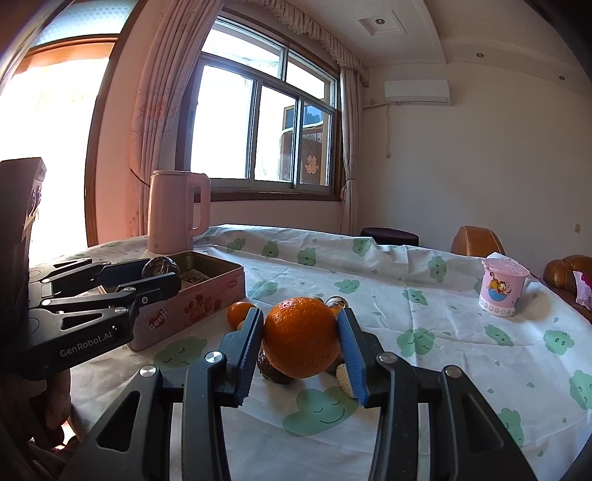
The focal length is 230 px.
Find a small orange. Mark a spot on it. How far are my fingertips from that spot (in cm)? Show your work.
Where the fingertips would meet: pixel (300, 317), depth ~ 12.9 cm
Small orange: pixel (239, 313), depth ~ 24.8 cm
Ahead = object depth - fingertip depth = 24.8 - 12.9 = 11.9 cm
Right of the fingertips ~ -6.9 cm
Down from the fingertips ~ 3.0 cm
Distance = sqrt(ahead**2 + right**2 + down**2) = sqrt(11.9**2 + (-6.9)**2 + 3.0**2) = 14.1 cm
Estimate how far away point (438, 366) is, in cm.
18.7
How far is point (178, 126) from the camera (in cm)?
103.8
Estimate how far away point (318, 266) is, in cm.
49.6
